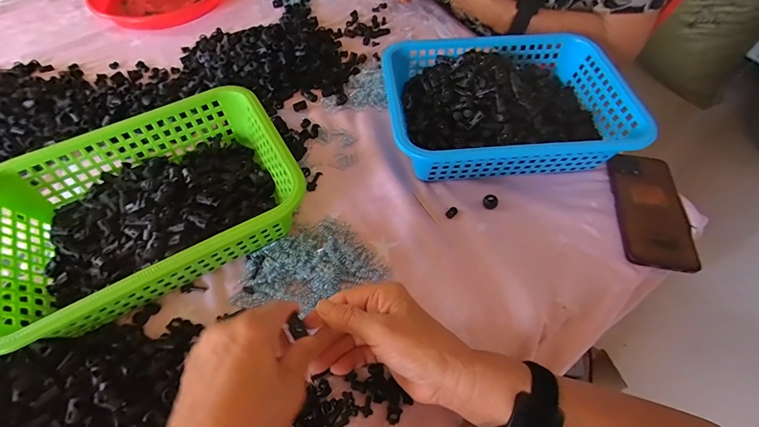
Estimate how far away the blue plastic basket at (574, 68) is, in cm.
47.8
